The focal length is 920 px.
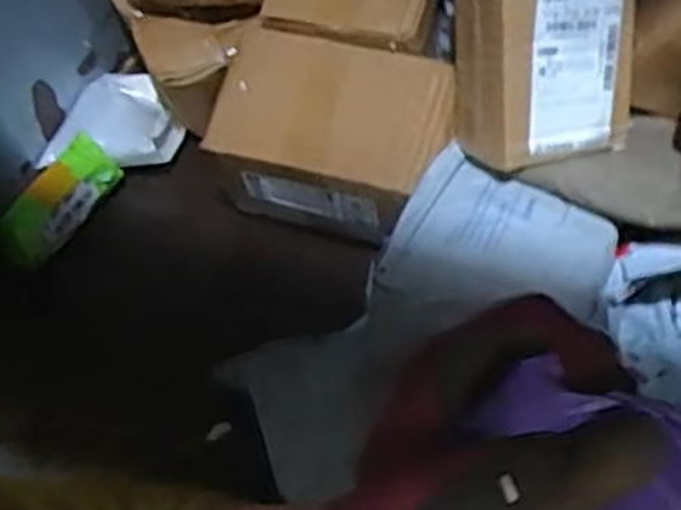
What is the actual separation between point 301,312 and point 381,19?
26.7cm

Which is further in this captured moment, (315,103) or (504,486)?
(315,103)

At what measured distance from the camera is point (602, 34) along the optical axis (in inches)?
28.08

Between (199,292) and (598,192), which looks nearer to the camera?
(598,192)

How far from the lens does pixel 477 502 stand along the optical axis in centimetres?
25.4

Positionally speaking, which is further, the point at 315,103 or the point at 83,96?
the point at 83,96

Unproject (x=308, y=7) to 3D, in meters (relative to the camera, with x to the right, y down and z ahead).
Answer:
(-0.029, -0.220, 0.814)

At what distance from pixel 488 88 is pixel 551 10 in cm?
7.5

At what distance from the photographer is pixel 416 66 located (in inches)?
30.74

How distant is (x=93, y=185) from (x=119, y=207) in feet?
0.20

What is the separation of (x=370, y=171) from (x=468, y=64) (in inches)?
4.61

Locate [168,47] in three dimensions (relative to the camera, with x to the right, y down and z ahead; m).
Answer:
(-0.168, -0.203, 0.892)

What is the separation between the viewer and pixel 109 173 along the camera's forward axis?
900 mm

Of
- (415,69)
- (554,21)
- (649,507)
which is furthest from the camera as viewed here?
(415,69)

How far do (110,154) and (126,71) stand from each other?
0.14 m

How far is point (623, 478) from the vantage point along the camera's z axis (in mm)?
235

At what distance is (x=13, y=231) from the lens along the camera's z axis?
33.98 inches

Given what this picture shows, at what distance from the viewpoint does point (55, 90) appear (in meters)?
0.94

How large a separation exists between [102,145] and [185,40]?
13.7 cm

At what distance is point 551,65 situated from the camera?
715mm

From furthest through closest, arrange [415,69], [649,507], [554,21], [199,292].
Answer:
[199,292] → [415,69] → [554,21] → [649,507]

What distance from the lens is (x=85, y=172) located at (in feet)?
2.95

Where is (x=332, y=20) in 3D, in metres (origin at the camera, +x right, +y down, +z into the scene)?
(-0.007, -0.207, 0.807)
